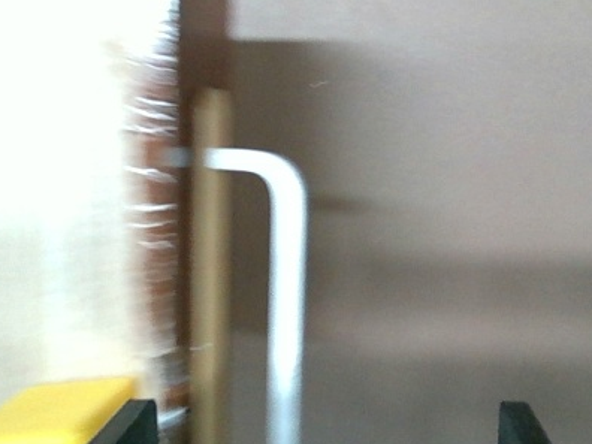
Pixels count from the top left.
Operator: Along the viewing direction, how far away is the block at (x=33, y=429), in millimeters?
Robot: Roughly 219 mm from the viewpoint.
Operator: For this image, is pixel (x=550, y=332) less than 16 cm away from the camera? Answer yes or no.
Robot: no
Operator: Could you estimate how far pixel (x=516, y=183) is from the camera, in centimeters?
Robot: 32.6 cm.
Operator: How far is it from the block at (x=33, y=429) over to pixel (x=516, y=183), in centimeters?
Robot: Somewhere around 26.3 cm.
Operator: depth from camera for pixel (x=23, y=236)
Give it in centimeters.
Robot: Its depth is about 25.8 cm.
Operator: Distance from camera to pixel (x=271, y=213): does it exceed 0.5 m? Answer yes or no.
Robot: no
